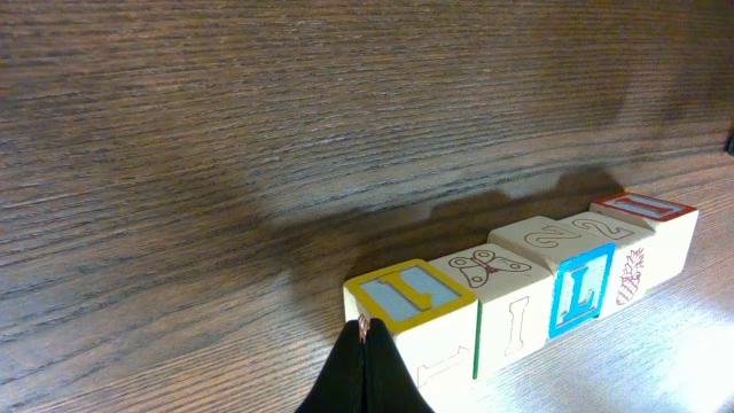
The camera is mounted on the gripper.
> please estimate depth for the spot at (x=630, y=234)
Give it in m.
The spot at (x=630, y=234) sits about 0.141m away.
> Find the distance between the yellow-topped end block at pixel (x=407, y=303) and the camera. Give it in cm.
10.3cm.
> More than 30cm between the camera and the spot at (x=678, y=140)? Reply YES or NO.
NO
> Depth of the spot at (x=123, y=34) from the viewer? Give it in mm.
The camera is 75mm from the spot at (x=123, y=34).
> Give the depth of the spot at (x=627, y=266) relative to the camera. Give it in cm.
13.7cm or so.
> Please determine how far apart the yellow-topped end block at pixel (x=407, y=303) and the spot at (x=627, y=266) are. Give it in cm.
Roughly 9.3cm in a straight line.
